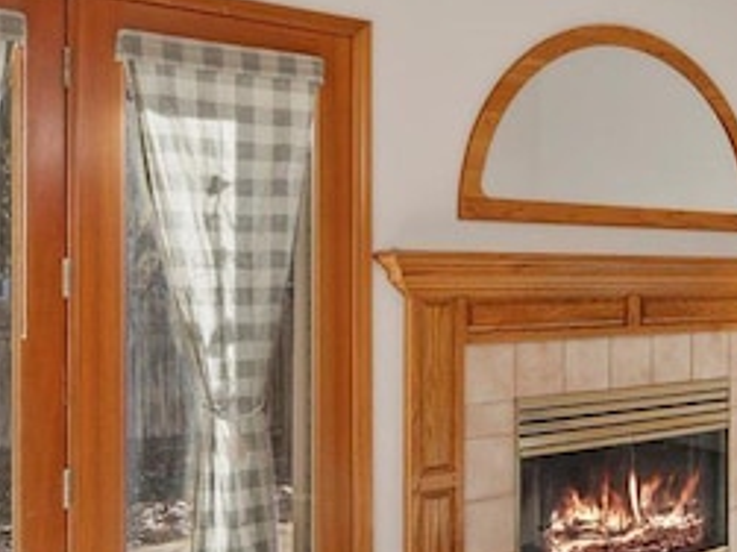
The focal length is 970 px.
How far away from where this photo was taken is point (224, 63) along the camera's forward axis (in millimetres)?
2890

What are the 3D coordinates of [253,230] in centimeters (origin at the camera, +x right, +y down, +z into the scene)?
(-31, -13, 291)

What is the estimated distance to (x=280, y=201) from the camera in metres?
2.95

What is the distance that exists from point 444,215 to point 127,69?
1.03 m

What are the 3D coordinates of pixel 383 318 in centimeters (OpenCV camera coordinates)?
(6, 13, 310)

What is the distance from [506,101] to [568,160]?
35 cm

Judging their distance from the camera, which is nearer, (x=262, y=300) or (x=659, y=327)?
(x=262, y=300)

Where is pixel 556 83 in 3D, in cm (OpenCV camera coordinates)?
(67, -69, 341)

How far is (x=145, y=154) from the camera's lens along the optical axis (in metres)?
2.83

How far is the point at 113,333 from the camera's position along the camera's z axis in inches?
110

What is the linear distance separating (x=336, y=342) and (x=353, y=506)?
51 cm

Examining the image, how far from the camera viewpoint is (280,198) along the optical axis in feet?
9.67

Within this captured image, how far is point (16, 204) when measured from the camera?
106 inches

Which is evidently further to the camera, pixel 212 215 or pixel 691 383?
pixel 691 383

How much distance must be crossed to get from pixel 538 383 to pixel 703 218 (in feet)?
3.43

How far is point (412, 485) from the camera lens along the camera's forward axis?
3.12 meters

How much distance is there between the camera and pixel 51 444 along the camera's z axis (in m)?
2.73

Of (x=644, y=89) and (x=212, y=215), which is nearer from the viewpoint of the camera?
(x=212, y=215)

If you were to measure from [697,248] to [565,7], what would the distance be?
3.59 ft

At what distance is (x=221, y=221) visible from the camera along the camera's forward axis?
2.88 m

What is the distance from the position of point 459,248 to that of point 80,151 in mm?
1167
